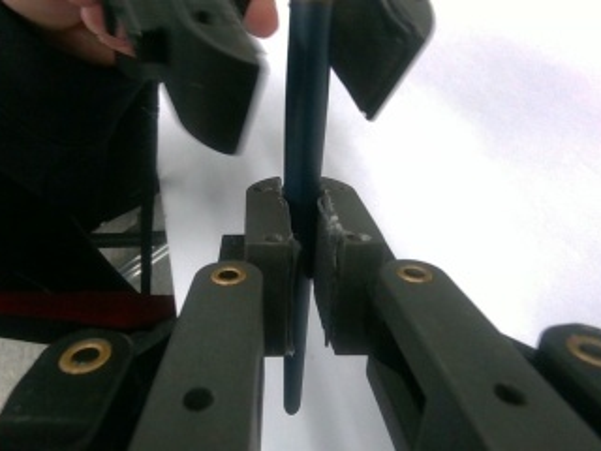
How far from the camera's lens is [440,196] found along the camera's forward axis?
19.0 cm

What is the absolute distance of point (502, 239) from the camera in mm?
166

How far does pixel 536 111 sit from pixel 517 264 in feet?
0.250

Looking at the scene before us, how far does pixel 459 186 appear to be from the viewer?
0.617 feet

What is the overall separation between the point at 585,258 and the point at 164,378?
0.500ft

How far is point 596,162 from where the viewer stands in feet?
0.543

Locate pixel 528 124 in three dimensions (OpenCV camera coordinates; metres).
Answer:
(0.100, -0.044, 0.188)

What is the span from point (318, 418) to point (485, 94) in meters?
0.171

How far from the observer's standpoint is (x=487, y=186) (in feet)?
0.595

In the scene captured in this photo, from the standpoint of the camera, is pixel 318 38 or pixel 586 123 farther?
pixel 586 123

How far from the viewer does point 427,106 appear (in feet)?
0.736

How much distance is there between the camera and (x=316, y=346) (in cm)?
17.9

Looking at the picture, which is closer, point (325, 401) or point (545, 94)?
point (325, 401)

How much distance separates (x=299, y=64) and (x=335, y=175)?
5.76 inches

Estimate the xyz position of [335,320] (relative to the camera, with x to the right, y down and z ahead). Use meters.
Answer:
(0.007, 0.019, 0.083)

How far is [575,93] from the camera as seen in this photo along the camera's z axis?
0.186 meters

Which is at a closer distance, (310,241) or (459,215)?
(310,241)
